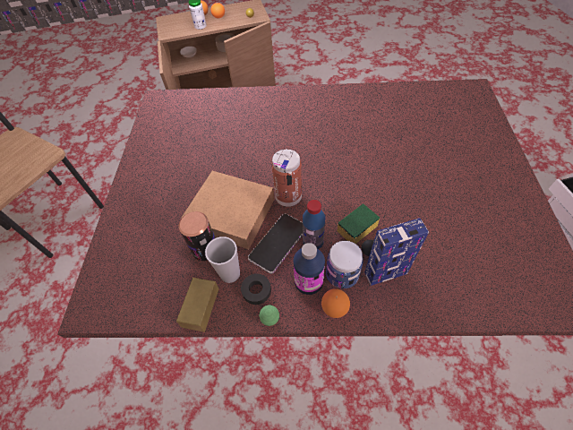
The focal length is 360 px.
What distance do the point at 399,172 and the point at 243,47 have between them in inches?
48.26

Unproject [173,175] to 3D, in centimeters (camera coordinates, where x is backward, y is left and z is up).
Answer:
(-104.8, 32.6, 11.5)

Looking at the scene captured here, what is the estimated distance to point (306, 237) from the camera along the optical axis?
851 mm

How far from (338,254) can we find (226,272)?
9.66 inches

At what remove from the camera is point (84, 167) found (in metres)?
2.388

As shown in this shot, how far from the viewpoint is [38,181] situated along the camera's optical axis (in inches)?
92.09

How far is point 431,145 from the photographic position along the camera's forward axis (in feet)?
3.502

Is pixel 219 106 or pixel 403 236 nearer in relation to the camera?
pixel 403 236

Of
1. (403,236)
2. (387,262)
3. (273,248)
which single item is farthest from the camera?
(273,248)

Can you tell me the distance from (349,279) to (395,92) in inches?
28.75

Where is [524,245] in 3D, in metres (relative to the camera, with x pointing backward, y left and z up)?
(-0.869, -0.568, -0.072)

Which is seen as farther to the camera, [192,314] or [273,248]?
[273,248]

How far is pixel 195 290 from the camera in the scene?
2.606 feet

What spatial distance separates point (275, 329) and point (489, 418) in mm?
1248

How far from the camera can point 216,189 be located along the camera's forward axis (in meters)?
0.947

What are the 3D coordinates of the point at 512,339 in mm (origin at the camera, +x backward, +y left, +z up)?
(-1653, -1028, -568)

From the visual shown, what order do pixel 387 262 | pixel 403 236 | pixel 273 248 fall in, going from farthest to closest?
pixel 273 248 → pixel 387 262 → pixel 403 236

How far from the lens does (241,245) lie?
891 mm

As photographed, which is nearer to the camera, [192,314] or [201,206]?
[192,314]

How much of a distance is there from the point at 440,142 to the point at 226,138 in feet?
2.107

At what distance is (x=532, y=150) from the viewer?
229.9cm

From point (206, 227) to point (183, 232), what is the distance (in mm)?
49

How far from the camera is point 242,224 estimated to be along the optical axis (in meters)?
0.881
